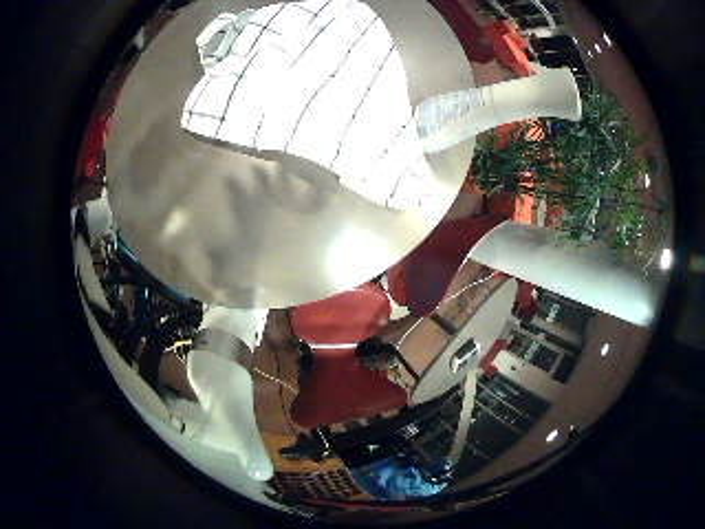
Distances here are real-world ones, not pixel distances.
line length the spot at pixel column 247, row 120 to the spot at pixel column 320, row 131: 4 inches
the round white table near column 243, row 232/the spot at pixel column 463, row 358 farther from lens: the spot at pixel column 463, row 358
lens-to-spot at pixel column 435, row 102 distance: 9 inches
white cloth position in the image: column 298, row 78
